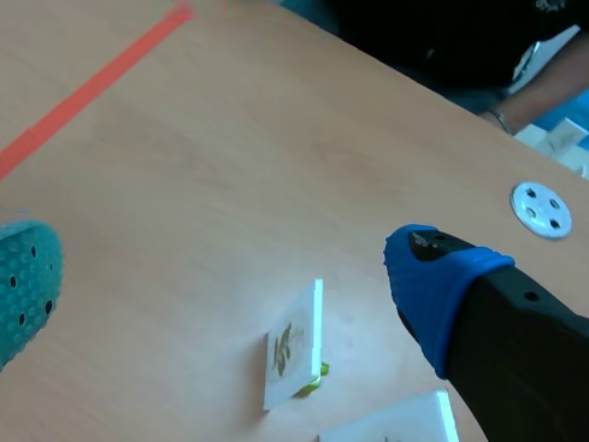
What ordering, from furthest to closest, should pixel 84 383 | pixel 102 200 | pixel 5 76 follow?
pixel 5 76 → pixel 102 200 → pixel 84 383

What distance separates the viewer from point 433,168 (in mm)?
548

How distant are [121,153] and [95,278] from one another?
12.7 centimetres

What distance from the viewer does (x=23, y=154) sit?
0.394 m

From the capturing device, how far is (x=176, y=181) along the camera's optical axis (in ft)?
1.409

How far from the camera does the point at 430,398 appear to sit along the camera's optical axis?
0.234m

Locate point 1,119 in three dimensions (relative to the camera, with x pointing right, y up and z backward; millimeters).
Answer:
(-262, 91, -405)

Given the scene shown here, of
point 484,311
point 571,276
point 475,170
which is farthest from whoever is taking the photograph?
point 475,170

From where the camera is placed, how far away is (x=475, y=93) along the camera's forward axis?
815 mm

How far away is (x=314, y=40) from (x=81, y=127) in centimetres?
32.1

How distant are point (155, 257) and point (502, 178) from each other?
1.381 feet

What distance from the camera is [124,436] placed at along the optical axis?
30.8cm

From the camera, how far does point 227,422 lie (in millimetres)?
334

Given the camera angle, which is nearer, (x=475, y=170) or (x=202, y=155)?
(x=202, y=155)

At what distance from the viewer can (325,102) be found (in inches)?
21.66

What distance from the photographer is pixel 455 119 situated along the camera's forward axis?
2.002 ft

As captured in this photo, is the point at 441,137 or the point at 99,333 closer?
the point at 99,333

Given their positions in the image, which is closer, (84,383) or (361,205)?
(84,383)

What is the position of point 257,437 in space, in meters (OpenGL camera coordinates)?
(-0.027, -0.157, -0.335)

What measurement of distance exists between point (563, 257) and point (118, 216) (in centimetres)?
47.4

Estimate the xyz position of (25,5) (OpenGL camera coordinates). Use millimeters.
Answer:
(-286, 230, -486)

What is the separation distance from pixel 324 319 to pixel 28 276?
0.315 meters

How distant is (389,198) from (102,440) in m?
0.347
